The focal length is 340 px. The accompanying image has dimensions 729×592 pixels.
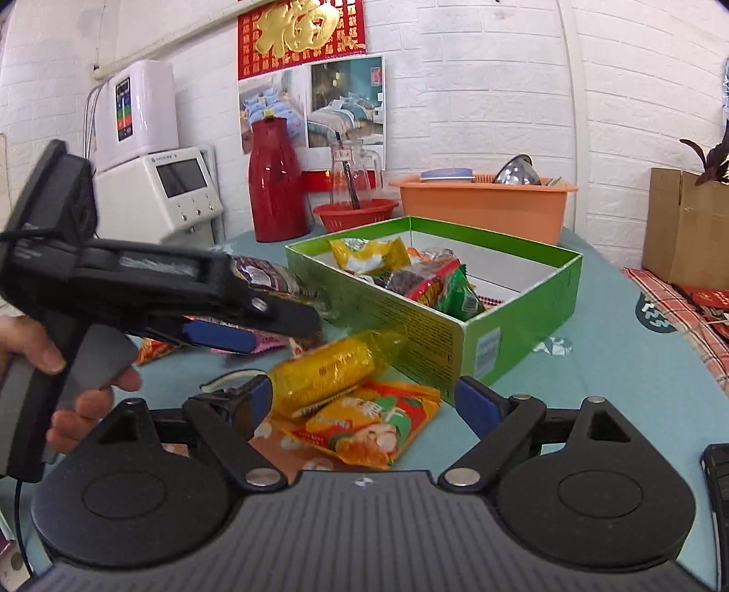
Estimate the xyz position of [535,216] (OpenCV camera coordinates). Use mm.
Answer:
(266, -124, 475)

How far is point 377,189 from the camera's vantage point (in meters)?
0.747

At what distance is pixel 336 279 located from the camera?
1.021ft

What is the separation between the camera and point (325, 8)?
610mm

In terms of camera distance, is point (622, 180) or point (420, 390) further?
point (622, 180)

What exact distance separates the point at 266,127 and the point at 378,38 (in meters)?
0.342

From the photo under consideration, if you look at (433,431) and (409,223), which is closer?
(433,431)

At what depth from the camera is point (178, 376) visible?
284 millimetres

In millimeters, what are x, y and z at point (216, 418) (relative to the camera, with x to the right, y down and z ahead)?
(-37, 30, 75)

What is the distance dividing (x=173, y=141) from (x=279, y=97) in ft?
1.088

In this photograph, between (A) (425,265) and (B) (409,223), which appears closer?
(A) (425,265)

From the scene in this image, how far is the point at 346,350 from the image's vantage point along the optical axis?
23.8 cm

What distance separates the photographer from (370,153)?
673mm

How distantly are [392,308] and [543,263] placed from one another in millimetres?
205

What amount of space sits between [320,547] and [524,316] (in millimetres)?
241

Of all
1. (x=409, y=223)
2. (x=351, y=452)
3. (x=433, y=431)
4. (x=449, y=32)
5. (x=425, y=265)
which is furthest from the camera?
(x=449, y=32)

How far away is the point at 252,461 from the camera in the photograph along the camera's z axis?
60 millimetres

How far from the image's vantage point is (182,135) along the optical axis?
858mm

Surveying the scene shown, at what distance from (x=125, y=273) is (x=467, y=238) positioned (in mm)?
397

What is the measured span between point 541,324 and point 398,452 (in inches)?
7.01

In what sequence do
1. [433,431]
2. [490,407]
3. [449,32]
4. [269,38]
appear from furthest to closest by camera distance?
[269,38] > [449,32] > [433,431] > [490,407]

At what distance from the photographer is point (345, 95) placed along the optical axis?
69.1cm

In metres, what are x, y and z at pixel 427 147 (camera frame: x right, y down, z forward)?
(0.142, -0.337, 0.716)
